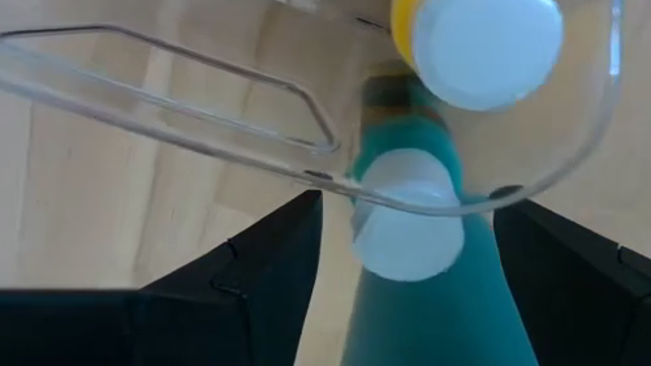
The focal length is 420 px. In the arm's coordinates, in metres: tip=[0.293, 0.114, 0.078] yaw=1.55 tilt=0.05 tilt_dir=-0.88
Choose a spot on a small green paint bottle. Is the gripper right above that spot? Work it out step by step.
Small green paint bottle: pixel (396, 222)
Going straight down, the gripper lands at: (407, 209)
Gap right in the picture ≈ -0.003 m
Gap up in the picture ≈ 0.004 m
Picture right, in the arm's axes = (cos(yaw), sin(yaw)) = (cos(1.55), sin(1.55)) = (0.021, 1.000)
Picture up, in the arm's axes = (-sin(yaw), cos(yaw)) = (-1.000, 0.021)
Move = gap right · picture right + gap up · picture up = -0.003 · (0.021, 1.000) + 0.004 · (-1.000, 0.021) = (-0.004, -0.003) m
Target = tip + move = (0.293, 0.114) + (-0.004, -0.003) = (0.289, 0.111) m
Distance to move = √((-0.004)² + (-0.003)²) = 0.005 m
Lined up (within 0.02 m)? 0.005 < 0.02, so yes
